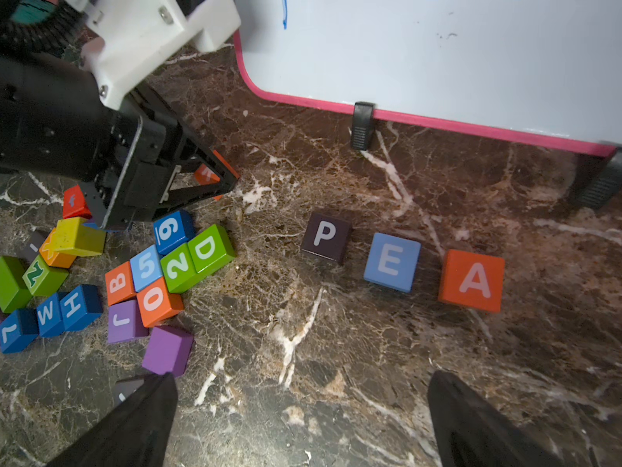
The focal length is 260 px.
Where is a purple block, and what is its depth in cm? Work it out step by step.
Location: (170, 344)
Edge pixels: (147, 345), (188, 356)
Span in the image = sqrt((188 - 147)^2 + (356 - 345)^2) = 42 px
Real span ≈ 3.3 cm
Depth = focal length * real span / span in the image = 260 * 3.3 / 42 = 20.4 cm
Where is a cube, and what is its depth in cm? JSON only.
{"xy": [12, 294], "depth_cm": 27.4}
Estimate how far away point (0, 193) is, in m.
0.352
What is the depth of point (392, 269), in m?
0.169
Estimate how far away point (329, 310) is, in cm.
19.0
